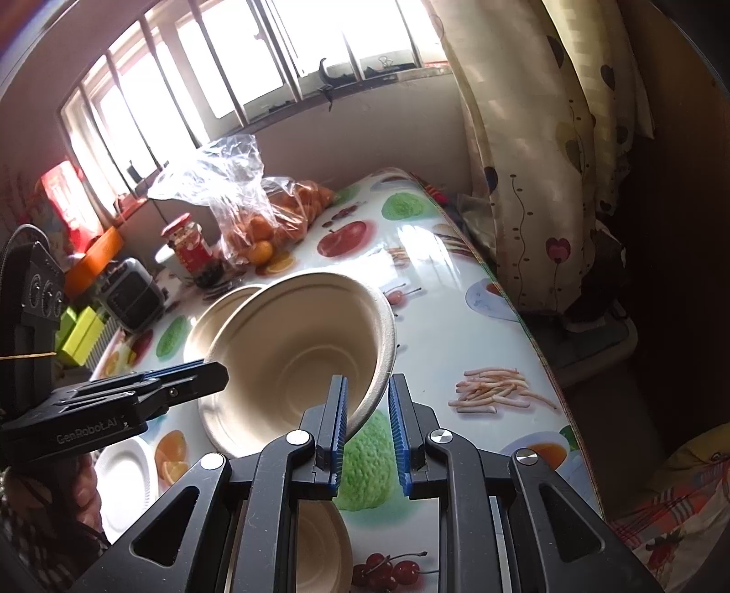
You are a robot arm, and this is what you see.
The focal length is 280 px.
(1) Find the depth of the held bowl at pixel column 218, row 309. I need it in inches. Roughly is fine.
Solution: Maybe 13 inches.
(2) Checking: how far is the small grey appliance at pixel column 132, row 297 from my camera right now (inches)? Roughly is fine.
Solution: 16 inches from the camera.
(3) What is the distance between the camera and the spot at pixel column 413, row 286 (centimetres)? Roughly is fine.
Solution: Its depth is about 29 centimetres.
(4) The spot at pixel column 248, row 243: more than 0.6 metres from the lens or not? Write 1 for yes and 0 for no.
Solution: 0
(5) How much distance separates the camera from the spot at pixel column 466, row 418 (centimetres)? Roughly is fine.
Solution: The spot at pixel column 466, row 418 sits about 18 centimetres away.
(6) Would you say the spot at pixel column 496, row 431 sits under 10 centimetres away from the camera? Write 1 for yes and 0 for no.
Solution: 0
